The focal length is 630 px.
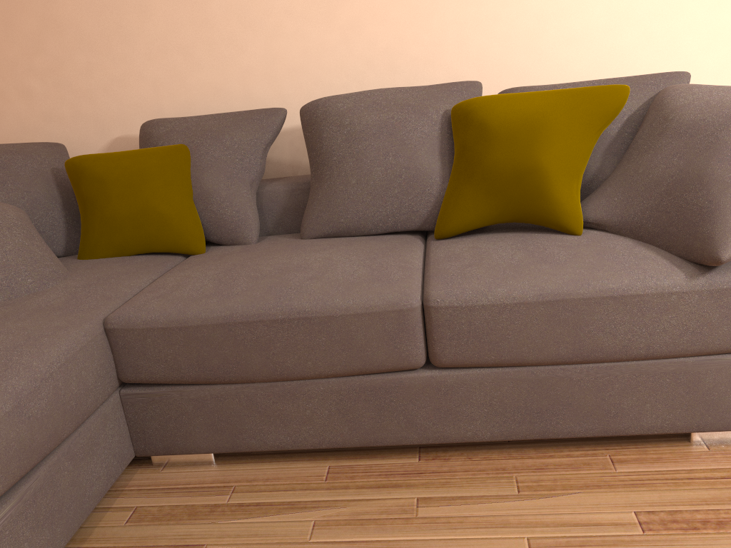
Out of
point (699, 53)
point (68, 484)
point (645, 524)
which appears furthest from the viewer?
point (699, 53)

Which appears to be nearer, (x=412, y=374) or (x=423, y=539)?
(x=423, y=539)

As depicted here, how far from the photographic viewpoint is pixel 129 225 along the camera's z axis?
102 inches

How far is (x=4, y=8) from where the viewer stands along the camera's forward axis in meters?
3.13

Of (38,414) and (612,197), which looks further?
(612,197)

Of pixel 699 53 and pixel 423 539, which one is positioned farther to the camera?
pixel 699 53

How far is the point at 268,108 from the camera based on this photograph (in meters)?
2.83

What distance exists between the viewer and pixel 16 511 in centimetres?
154

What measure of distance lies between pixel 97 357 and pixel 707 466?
1812 mm

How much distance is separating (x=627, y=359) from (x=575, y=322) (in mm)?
195

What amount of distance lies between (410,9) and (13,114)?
6.91 ft

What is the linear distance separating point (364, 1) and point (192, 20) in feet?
2.75

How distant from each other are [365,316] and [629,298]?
2.43 ft

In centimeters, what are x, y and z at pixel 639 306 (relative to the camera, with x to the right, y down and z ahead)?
(76, 9, 176)

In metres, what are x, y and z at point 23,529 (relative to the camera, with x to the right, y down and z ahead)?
(-0.84, 0.63, 1.55)

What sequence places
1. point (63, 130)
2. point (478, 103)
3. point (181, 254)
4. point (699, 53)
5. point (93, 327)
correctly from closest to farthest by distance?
1. point (93, 327)
2. point (478, 103)
3. point (181, 254)
4. point (699, 53)
5. point (63, 130)

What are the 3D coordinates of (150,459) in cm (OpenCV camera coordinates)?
(-74, 64, 218)

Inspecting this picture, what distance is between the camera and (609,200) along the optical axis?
2.09 metres

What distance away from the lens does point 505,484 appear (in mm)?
1832

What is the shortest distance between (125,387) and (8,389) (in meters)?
0.50

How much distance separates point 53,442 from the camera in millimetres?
1687

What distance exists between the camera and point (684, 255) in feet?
5.96

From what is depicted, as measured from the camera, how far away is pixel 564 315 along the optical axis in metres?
1.79
